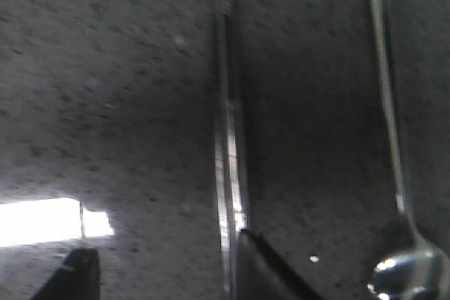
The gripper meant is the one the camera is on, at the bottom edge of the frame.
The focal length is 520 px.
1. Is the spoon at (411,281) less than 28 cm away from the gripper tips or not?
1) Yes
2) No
1) Yes
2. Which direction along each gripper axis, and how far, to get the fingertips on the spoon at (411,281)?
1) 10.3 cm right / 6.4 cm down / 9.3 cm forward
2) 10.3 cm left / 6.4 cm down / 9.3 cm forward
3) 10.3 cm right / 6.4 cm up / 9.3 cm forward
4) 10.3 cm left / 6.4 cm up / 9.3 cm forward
1) 10.3 cm right / 6.4 cm down / 9.3 cm forward
